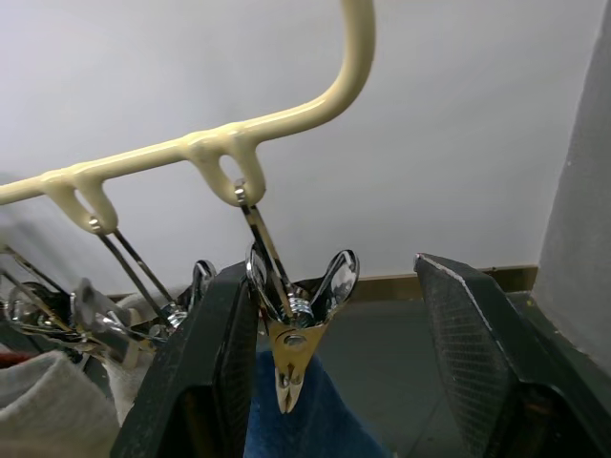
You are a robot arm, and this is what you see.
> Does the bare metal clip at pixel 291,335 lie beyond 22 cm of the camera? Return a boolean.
False
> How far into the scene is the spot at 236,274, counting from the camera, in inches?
I'd say 3.5 in.
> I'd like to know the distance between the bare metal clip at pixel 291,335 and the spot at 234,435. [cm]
Approximately 3.9 cm.
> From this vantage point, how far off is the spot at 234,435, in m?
Estimated at 0.070 m.
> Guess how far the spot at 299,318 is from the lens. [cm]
Estimated at 10.4 cm.
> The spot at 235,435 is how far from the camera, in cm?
About 7.1 cm from the camera.
